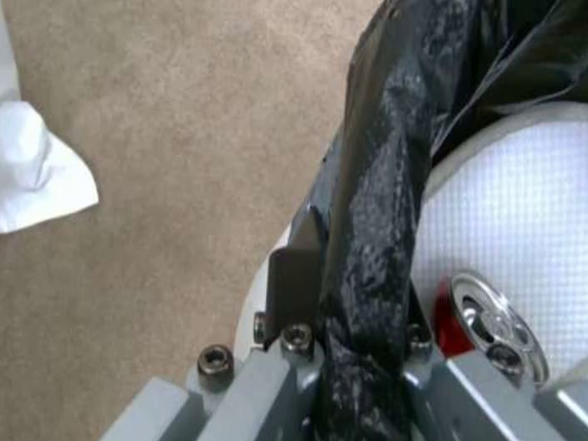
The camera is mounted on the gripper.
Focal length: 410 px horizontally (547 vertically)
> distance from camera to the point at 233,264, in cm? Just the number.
50.1
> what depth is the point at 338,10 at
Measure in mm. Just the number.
779
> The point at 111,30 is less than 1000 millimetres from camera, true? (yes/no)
yes
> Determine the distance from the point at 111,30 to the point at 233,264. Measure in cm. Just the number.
30.6
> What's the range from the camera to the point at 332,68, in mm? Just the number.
708
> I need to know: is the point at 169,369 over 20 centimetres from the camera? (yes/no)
yes
